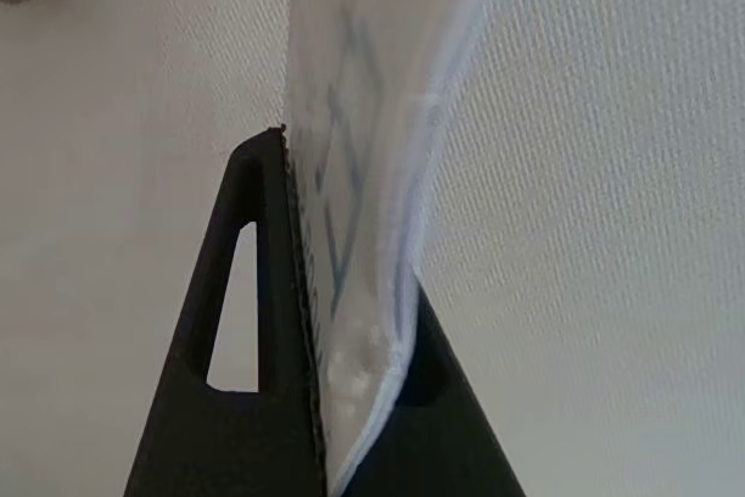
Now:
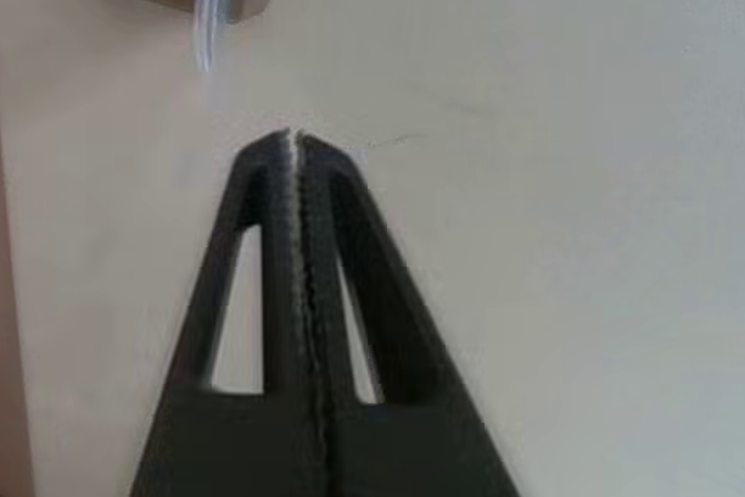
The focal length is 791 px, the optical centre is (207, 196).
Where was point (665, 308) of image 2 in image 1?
[552, 380]
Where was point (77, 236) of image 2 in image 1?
out of view
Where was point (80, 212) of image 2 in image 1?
out of view
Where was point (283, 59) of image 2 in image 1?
[100, 48]
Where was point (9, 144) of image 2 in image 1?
out of view
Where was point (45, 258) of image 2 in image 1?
out of view
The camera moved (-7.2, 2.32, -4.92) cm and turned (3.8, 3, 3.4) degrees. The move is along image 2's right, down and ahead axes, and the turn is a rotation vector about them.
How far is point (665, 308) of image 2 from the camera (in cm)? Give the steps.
In image 1: (552, 380)
Lens distortion: small
With the camera's turn undone = (552, 380) rotated by (-3.8, -3, -3.4) degrees = (521, 412)
Parallax in x = 521 - 665 = -144 px
Pixels from centre = 521 - 207 = 314 px
Depth = (focal length × move right - pixels from centre × move ahead) / parallax = (791 × (-7.2) - 314 × (-4.92)) / (-144) = (-5695.2 - (-1544.88)) / (-144) = -4150.32 / (-144) = 28.8 cm
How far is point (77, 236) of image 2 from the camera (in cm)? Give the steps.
In image 1: out of view, so can't triangulate
Estimated depth ≈ 38.1 cm
